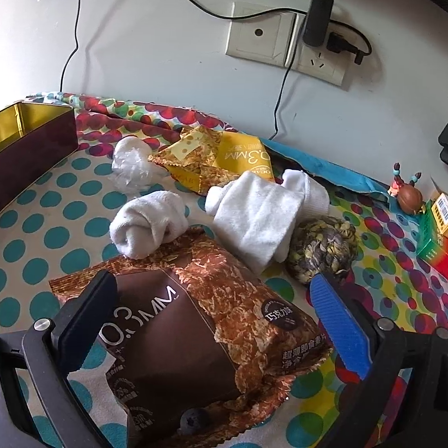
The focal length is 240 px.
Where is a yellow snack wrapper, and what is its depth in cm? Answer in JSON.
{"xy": [206, 157], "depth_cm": 21.5}
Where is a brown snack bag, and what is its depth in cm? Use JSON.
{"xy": [195, 332], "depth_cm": 9.3}
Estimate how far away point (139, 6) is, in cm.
26.8
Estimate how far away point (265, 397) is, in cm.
7.7
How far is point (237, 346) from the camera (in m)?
0.089
